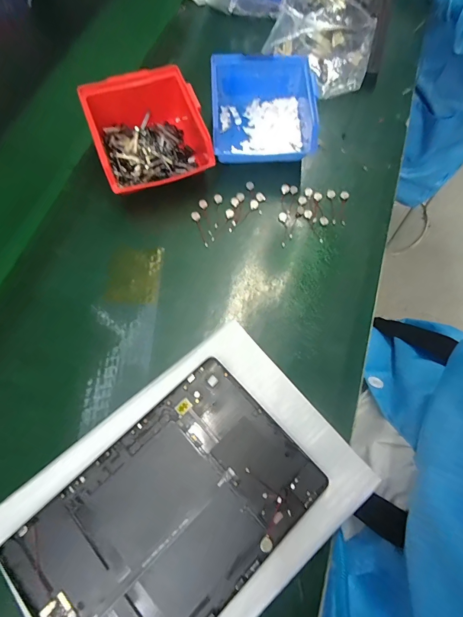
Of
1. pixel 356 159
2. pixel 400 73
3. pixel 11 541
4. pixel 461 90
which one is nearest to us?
pixel 11 541

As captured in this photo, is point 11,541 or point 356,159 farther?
point 356,159

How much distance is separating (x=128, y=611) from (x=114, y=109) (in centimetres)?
50.6

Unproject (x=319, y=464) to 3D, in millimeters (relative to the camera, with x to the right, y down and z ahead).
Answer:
(79, 140, 302)

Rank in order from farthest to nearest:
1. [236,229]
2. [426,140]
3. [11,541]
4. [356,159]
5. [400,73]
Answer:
[426,140] > [400,73] > [356,159] > [236,229] > [11,541]

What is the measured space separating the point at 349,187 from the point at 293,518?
14.73 inches

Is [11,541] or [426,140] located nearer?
[11,541]

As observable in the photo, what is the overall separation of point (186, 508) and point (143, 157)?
15.13 inches

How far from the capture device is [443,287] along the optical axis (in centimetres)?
120.6

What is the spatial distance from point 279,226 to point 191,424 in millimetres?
242

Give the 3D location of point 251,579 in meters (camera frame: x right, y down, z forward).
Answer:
(0.016, 0.219, 0.272)

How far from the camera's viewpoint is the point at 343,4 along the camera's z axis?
0.52 metres

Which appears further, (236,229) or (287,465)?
(236,229)

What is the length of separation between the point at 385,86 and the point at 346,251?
0.29m

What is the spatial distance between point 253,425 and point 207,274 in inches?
6.64

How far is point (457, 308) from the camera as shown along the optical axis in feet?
3.85

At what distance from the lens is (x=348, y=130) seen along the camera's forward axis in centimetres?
45.4

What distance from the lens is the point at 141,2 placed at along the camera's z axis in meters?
0.71

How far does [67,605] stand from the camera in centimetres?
26.6

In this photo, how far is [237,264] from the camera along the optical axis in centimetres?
38.2

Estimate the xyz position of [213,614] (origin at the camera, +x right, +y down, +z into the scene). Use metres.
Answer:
(-0.014, 0.240, 0.264)

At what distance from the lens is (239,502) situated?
29.3 cm

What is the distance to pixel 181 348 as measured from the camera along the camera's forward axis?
1.130 feet
